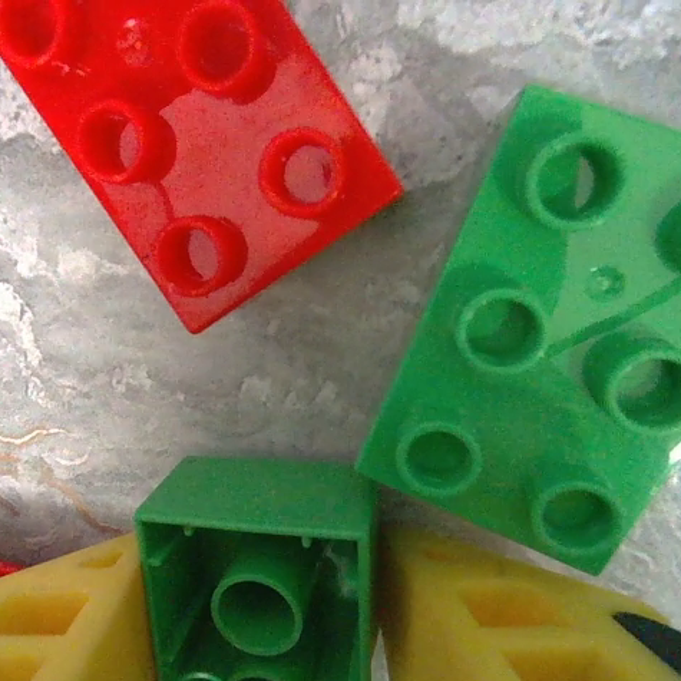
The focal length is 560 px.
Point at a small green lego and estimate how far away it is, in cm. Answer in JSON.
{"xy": [255, 559], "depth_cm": 7.8}
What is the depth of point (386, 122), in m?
0.077
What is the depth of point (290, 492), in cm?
8.2
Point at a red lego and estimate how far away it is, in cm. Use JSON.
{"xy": [188, 136], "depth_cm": 6.6}
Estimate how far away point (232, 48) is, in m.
0.062
